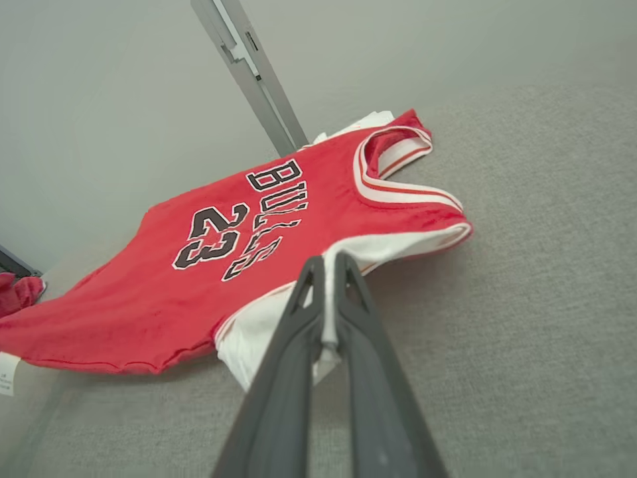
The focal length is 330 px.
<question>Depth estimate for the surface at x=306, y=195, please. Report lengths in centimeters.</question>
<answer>Its depth is about 32.5 cm.</answer>
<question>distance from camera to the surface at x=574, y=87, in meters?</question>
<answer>Roughly 0.299 m.</answer>
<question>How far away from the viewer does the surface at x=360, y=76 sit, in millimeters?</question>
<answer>Approximately 643 mm.</answer>
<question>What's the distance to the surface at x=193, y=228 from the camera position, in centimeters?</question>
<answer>It's about 38.7 cm away.</answer>
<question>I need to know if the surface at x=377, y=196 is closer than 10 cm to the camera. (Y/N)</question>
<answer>N</answer>
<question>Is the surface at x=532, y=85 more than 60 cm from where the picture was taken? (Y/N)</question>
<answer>N</answer>
